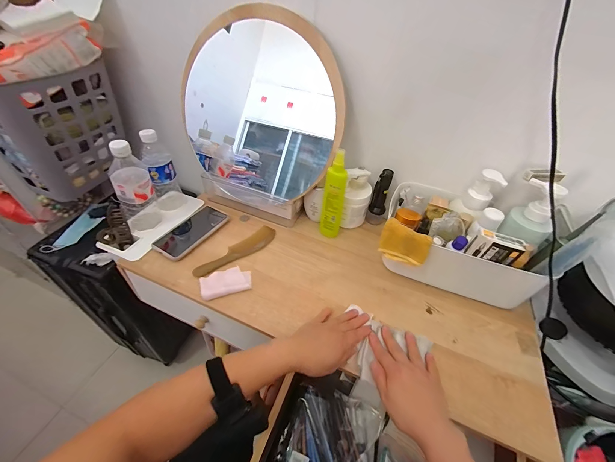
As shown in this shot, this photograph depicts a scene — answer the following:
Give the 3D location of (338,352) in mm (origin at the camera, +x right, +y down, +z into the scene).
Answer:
(46, 183, 403)

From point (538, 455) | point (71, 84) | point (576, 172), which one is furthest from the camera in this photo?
point (71, 84)

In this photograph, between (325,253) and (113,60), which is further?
(113,60)

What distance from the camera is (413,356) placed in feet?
1.425

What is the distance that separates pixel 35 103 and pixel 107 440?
0.674 m

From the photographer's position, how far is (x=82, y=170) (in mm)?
713

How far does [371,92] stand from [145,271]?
589 millimetres

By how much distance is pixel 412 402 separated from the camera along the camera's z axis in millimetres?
359

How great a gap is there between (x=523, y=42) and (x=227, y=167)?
710 millimetres

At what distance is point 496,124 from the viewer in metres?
0.501

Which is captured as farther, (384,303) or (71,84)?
(71,84)

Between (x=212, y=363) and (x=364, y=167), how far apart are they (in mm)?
505

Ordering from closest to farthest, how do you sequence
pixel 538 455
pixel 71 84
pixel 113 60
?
pixel 538 455
pixel 71 84
pixel 113 60

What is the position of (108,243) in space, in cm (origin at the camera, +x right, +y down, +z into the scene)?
(-42.6, 2.6, 57.3)

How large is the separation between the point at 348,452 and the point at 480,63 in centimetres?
69.7

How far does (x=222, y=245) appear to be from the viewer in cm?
59.9

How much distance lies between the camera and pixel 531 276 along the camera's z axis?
43.7 cm

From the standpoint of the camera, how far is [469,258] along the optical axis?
46.8 cm

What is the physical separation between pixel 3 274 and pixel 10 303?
0.464 ft

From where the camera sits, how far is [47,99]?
579 millimetres

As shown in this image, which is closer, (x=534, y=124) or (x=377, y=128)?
(x=534, y=124)

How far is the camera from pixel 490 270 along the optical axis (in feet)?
1.511

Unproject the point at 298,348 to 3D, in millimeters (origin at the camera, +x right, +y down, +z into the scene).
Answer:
(-13, 168, 385)
